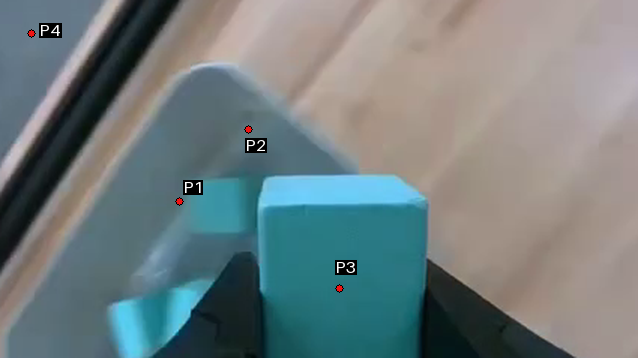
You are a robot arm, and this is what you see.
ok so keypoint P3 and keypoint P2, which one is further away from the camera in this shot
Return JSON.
{"estimate": "keypoint P2"}
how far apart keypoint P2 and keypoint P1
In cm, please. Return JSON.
{"estimate_cm": 6}
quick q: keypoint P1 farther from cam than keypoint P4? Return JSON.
{"estimate": false}
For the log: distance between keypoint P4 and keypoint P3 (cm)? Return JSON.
{"estimate_cm": 158}
